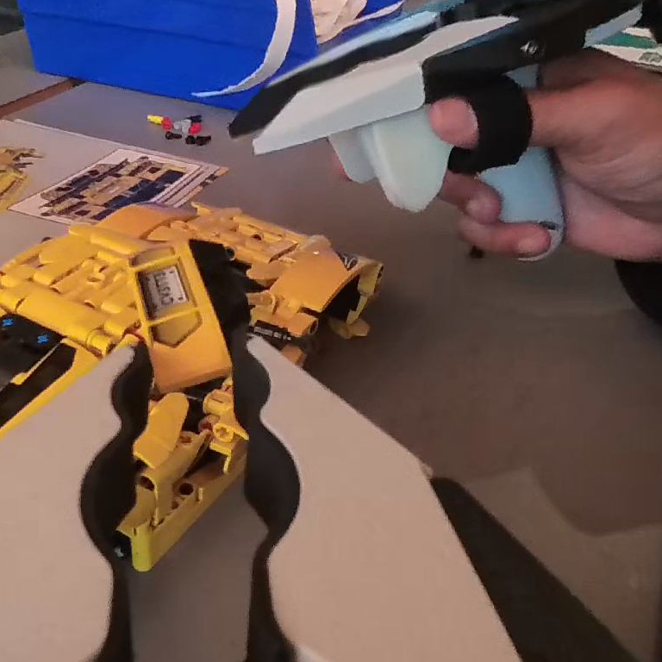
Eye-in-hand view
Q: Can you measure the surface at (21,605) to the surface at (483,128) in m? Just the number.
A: 0.254
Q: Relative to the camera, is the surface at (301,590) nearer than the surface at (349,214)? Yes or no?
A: yes
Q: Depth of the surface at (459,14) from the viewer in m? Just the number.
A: 0.321
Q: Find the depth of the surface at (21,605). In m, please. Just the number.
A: 0.068
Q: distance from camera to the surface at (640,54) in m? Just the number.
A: 0.801
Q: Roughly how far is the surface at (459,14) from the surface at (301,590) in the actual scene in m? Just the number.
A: 0.296
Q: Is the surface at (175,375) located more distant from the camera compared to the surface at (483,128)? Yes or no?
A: no
